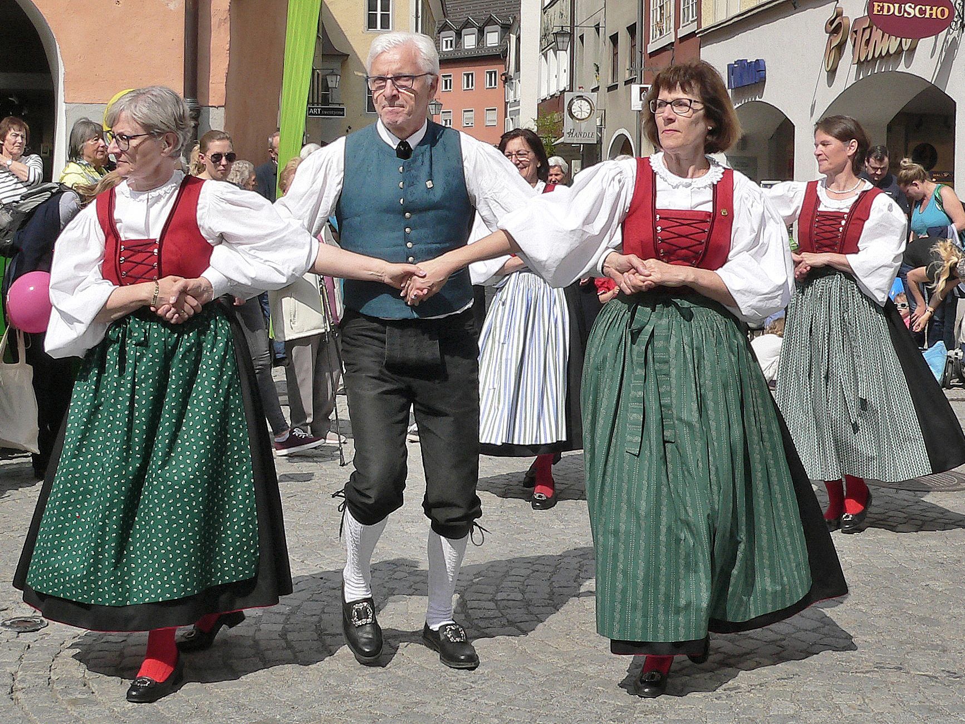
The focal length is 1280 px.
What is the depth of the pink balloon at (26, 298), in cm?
459.0
